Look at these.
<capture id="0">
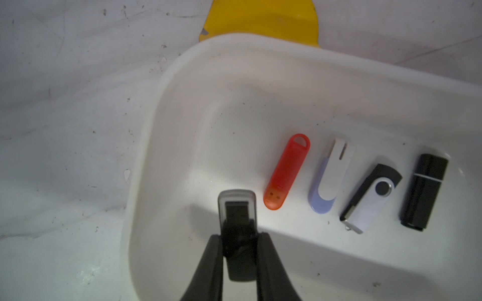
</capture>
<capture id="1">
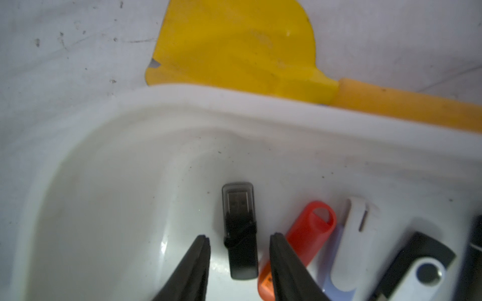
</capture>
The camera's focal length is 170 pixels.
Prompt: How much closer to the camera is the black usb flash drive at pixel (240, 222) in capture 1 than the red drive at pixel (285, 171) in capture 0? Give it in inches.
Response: 1.6 inches

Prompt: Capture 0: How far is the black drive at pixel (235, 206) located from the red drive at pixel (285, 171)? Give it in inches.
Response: 2.7 inches

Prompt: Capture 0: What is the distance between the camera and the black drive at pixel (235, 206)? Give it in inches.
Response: 3.3 inches

